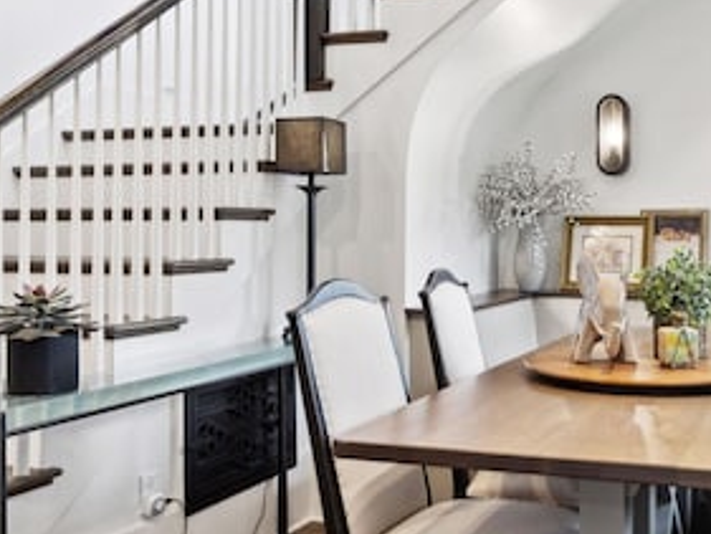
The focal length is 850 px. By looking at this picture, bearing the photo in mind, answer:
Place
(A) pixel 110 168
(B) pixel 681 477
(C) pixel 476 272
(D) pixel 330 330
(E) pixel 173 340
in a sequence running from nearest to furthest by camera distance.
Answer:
(B) pixel 681 477, (D) pixel 330 330, (E) pixel 173 340, (A) pixel 110 168, (C) pixel 476 272

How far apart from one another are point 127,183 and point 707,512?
8.59 feet

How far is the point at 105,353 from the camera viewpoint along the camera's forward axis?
2.73m

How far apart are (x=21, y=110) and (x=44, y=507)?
1107mm

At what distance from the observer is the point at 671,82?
443 centimetres

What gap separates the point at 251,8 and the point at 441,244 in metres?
1.32

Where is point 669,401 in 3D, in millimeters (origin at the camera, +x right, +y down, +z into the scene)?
(787, 340, 2044)

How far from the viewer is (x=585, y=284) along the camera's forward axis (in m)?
2.41

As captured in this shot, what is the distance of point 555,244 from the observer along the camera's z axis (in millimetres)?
4670

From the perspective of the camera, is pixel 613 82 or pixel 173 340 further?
pixel 613 82

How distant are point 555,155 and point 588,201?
330 millimetres

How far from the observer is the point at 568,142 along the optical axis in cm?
470

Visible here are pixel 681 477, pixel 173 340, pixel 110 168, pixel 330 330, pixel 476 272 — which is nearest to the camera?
pixel 681 477

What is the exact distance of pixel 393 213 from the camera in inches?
145

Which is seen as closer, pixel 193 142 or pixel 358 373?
pixel 358 373

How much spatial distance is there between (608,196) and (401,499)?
284cm

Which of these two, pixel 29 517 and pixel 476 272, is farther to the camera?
pixel 476 272

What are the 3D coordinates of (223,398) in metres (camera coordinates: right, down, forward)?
(-0.45, 0.47, 3.22)

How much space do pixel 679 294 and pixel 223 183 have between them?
1.76 metres

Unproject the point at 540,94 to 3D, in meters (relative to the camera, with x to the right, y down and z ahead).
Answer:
(1.07, -1.00, 4.76)

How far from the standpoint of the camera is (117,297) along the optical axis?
287 centimetres

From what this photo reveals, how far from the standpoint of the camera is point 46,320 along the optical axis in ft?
7.88

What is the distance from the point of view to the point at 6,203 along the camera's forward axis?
12.7 ft
